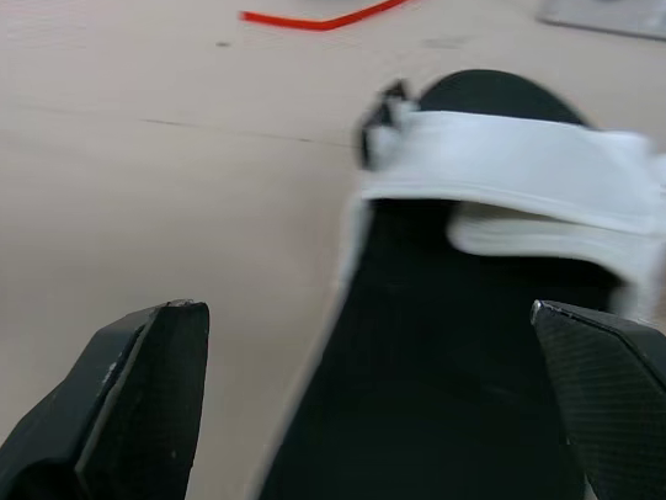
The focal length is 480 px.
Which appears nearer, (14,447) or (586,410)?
(14,447)

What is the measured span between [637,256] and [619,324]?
81mm

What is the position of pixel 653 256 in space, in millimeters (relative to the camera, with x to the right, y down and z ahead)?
(97, 2, 146)

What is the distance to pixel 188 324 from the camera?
0.086 m

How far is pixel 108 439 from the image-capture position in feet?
0.185

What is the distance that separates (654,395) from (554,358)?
0.029m

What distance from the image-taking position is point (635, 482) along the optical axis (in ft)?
0.226

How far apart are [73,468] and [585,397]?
7.8cm

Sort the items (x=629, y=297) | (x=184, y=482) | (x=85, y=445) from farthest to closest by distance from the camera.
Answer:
(x=629, y=297) > (x=184, y=482) > (x=85, y=445)

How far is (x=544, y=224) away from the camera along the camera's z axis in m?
0.148

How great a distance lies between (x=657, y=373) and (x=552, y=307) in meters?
0.031

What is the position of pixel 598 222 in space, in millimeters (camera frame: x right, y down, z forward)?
(80, -8, 146)

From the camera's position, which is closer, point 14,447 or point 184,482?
point 14,447

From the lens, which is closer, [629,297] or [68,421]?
[68,421]

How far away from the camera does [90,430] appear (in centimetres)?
5.6

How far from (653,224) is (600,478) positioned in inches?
3.92

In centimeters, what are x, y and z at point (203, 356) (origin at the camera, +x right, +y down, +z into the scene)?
(-2.6, 2.1, 9.4)

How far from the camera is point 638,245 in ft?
0.477

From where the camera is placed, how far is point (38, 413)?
0.196 feet

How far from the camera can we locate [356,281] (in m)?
0.162

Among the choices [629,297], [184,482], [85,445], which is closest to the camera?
[85,445]

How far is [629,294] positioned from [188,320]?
0.133m

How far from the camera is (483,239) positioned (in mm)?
154
